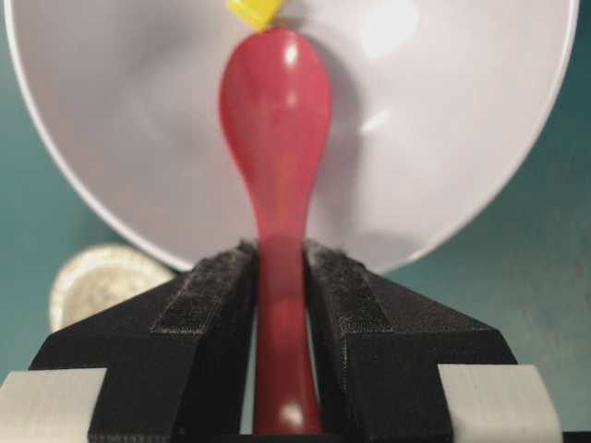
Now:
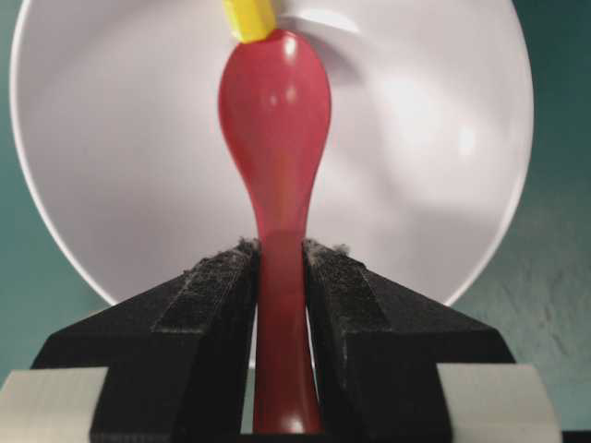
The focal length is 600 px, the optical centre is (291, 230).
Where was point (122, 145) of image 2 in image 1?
[125, 43]
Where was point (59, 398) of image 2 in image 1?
on the gripper
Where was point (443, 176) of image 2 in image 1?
[477, 80]
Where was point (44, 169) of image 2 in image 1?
[37, 51]
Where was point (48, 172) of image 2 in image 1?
[41, 55]
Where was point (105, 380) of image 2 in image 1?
on the gripper
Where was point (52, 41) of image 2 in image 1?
out of view
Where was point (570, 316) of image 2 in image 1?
out of view
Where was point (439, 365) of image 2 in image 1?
on the gripper
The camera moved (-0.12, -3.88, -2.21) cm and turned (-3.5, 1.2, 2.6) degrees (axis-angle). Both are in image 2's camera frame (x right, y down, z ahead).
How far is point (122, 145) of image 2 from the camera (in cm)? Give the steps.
Match in image 1: (125, 43)
Lens distortion: small
Corrected for the turn = (125, 43) rotated by (3.5, -1.2, -2.6) degrees = (98, 9)
Disparity in y = 9 − 145 = -136 px
Pixels from centre = 9 − 230 = -221 px
Depth = (focal length × move down − pixels from centre × move ahead) ÷ disparity = (600 × (-3.88) − (-221) × (-2.21)) ÷ (-136) = (-2328 − 488.41) ÷ (-136) = -2816.41 ÷ (-136) = 20.7 cm
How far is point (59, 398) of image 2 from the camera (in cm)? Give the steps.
Match in image 1: it moves with the camera, so can't triangulate
Estimated depth ≈ 7.5 cm
